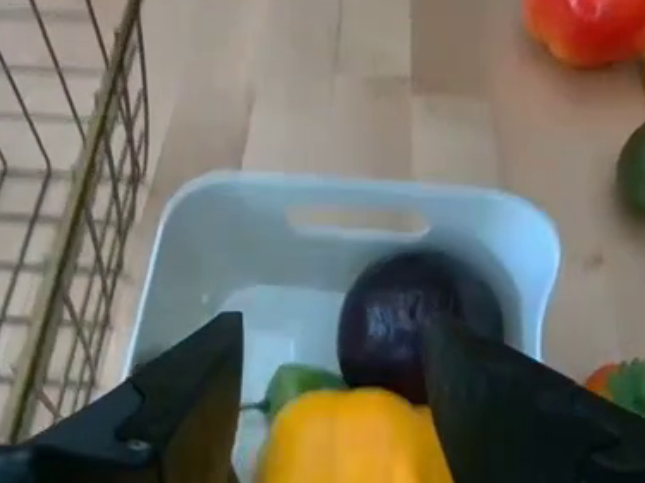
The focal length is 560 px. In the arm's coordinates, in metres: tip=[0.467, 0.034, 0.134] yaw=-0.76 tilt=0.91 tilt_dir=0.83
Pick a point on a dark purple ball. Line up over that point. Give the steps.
Dark purple ball: at (411, 318)
Spot straight below the gripper: (329, 425)
Gap right in the image ≈ 0.031 m
Gap up in the image ≈ 0.037 m
Image right, in the arm's axes = (cos(yaw), sin(yaw)) = (cos(-0.76), sin(-0.76)) = (0.725, -0.689)
Image up, in the arm's axes = (-sin(yaw), cos(yaw)) = (0.689, 0.725)
Move = gap right · image right + gap up · image up = 0.031 · (0.725, -0.689) + 0.037 · (0.689, 0.725) = (0.048, 0.005) m
Goal = tip + move = (0.467, 0.034) + (0.048, 0.005) = (0.515, 0.039) m
Length of the move = √(0.048² + 0.005²) = 0.048 m
Lined up before the move (within 0.02 m)? 0.048 ≥ 0.02, so no
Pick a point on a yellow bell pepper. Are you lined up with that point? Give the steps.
Yellow bell pepper: at (362, 464)
Spot straight below the gripper: (329, 425)
Gap right in the image ≈ 0.009 m
Gap up in the image ≈ -0.012 m
Image right, in the arm's axes = (cos(yaw), sin(yaw)) = (cos(-0.76), sin(-0.76)) = (0.725, -0.689)
Image up, in the arm's axes = (-sin(yaw), cos(yaw)) = (0.689, 0.725)
Move = gap right · image right + gap up · image up = 0.009 · (0.725, -0.689) + (-0.012) · (0.689, 0.725) = (-0.002, -0.015) m
Goal = tip + move = (0.467, 0.034) + (-0.002, -0.015) = (0.465, 0.019) m
Length of the move = √((-0.002)² + (-0.015)²) = 0.015 m
Lined up (within 0.02 m)? 0.015 < 0.02, so yes
